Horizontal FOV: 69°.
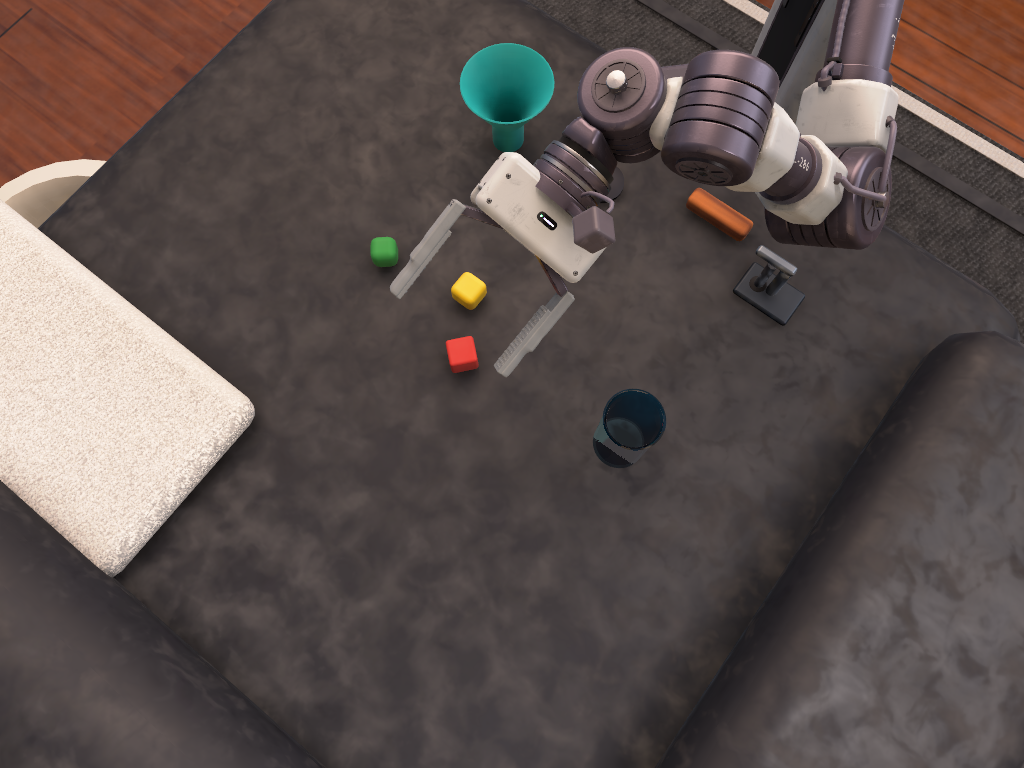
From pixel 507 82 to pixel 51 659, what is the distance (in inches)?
31.84

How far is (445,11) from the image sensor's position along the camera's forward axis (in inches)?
41.96

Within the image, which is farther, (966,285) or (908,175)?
(908,175)

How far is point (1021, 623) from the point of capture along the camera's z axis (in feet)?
2.494

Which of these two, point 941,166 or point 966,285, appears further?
point 941,166

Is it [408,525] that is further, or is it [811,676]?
[408,525]

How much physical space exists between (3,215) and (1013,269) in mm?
2037

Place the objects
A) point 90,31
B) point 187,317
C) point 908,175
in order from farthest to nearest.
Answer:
1. point 90,31
2. point 908,175
3. point 187,317

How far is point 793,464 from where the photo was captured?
0.888m

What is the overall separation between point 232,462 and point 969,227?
1.793m

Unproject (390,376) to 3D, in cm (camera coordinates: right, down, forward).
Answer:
(-15.0, -0.9, 92.1)

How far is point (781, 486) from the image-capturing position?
0.881 meters

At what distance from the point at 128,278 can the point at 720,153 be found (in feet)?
2.512

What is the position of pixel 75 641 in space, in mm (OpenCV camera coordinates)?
(-419, 247, 717)

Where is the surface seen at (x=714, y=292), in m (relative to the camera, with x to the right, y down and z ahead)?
(0.257, -0.116, 0.948)

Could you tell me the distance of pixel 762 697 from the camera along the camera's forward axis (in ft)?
2.409

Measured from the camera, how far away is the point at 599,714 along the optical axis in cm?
81.6

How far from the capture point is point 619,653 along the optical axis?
833 millimetres

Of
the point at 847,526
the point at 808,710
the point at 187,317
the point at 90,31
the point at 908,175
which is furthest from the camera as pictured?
the point at 90,31

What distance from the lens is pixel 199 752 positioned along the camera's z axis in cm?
69.2

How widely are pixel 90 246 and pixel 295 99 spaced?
0.334 metres

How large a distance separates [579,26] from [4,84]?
5.033ft

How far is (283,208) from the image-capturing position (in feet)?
3.228
